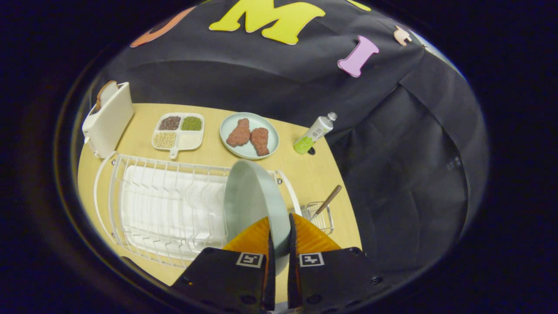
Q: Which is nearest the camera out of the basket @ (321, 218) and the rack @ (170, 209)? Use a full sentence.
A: Of the basket @ (321, 218) and the rack @ (170, 209), the camera is closer to the rack.
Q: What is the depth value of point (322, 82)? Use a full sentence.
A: The scene depth at point (322, 82) is 55 cm.
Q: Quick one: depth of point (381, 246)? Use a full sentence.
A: The camera is separated from point (381, 246) by 60 cm.
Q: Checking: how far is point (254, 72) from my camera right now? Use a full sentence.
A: Measured from the camera, point (254, 72) is 44 cm away.
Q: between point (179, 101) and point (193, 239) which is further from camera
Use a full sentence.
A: Between point (179, 101) and point (193, 239), the greater distance from the camera belongs to point (179, 101).
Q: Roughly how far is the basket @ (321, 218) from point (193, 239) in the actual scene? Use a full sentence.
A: The estimated distance from point (193, 239) to the basket @ (321, 218) is 38 cm.
